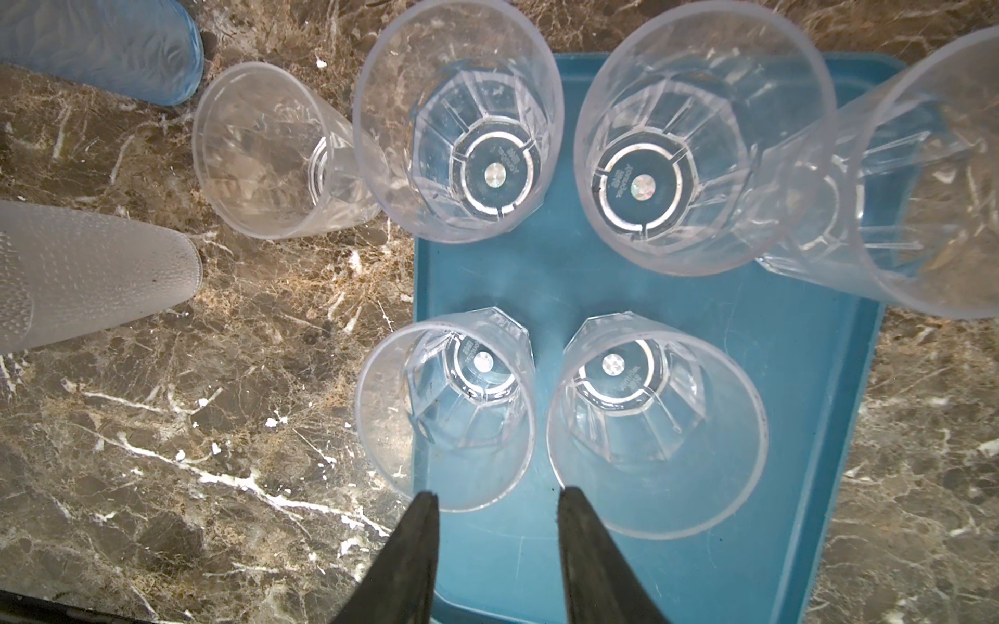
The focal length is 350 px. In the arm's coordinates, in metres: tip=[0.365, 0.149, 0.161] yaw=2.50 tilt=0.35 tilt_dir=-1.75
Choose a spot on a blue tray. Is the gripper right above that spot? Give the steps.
Blue tray: at (799, 332)
Going straight down, the gripper lands at: (533, 359)
Gap right in the picture: about 0.157 m
Gap up in the picture: about 0.022 m
Picture right, in the arm's axes = (cos(yaw), sin(yaw)) = (cos(2.50), sin(2.50)) = (-0.801, 0.598)
Picture up, in the arm's axes = (-sin(yaw), cos(yaw)) = (-0.598, -0.801)
Move = gap right * picture right + gap up * picture up = 0.157 * (-0.801, 0.598) + 0.022 * (-0.598, -0.801) = (-0.139, 0.076) m
New position = tip + move = (0.365, 0.149) + (-0.139, 0.076) = (0.226, 0.225) m
Length of the move = sqrt((-0.139)^2 + 0.076^2) = 0.158 m
Lined up (within 0.02 m)? 0.158 >= 0.02, so no
